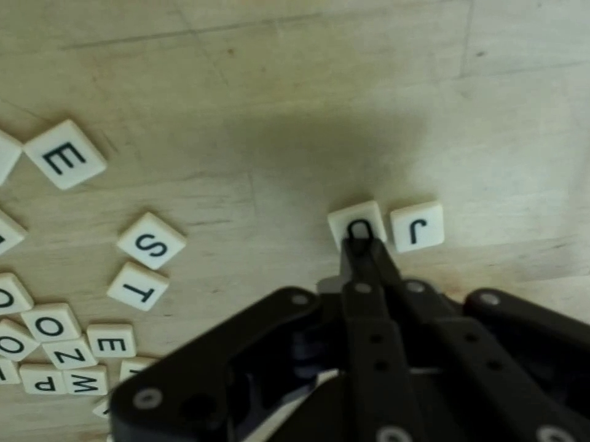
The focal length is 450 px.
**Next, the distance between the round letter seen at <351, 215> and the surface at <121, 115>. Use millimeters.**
It's about 85 millimeters.

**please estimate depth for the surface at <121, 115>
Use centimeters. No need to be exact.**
14 centimeters.

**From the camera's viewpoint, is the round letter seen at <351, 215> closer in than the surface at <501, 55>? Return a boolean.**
False

